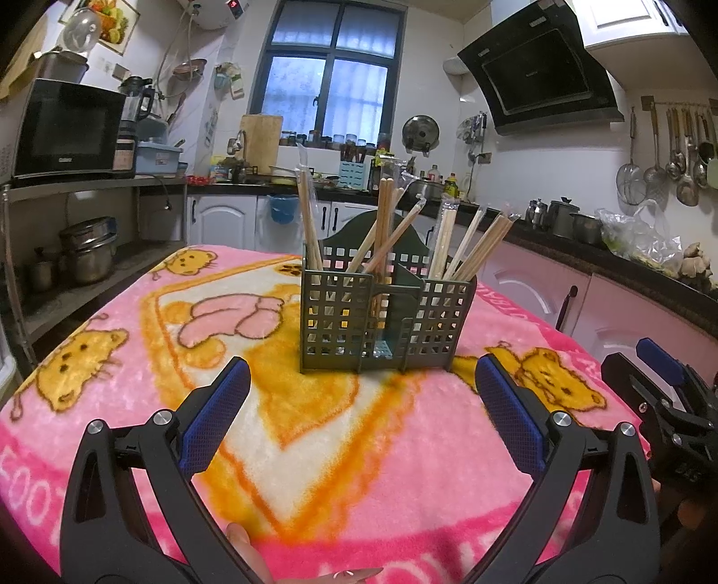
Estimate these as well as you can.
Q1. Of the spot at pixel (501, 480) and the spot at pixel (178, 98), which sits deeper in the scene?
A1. The spot at pixel (178, 98).

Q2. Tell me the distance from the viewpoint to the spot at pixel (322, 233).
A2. About 149.6 cm.

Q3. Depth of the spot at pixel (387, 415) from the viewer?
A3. About 22.2 cm.

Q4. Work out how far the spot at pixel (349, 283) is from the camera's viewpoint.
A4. About 24.7 cm.

